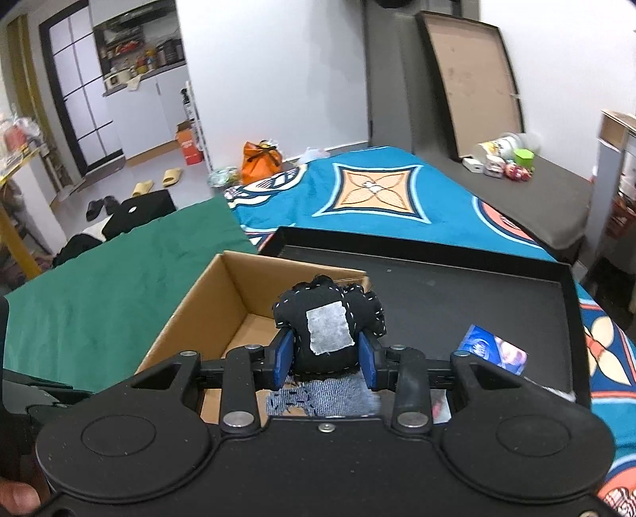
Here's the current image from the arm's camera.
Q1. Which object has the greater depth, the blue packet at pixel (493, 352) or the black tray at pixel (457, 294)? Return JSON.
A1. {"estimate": "black tray"}

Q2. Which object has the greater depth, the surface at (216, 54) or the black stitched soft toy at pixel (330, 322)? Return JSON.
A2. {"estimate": "surface at (216, 54)"}

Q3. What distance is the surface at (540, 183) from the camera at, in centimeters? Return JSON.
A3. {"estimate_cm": 52.9}

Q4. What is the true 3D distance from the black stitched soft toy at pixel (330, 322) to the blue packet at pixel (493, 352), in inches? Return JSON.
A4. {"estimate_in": 7.6}

